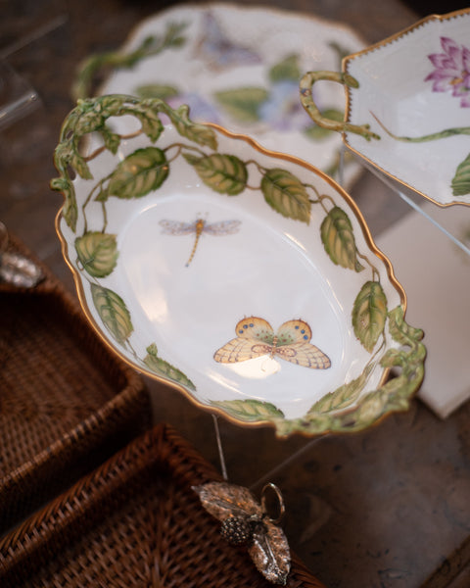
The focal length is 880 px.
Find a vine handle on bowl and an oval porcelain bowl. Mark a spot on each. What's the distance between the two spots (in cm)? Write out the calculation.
Vine handle on bowl: at (315, 110), depth: about 50.2 cm
Oval porcelain bowl: at (230, 271), depth: about 51.4 cm
Offset in the image plane: about 10.4 cm
Depth offset = 51.4 - 50.2 = 1.2 cm
Straight-line distance = sqrt(offset in the image plane^2 + depth offset^2) = sqrt(10.4^2 + 1.2^2) = 10.5 cm
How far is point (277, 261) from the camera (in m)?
0.512
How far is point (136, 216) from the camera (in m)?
0.533
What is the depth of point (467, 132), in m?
0.526
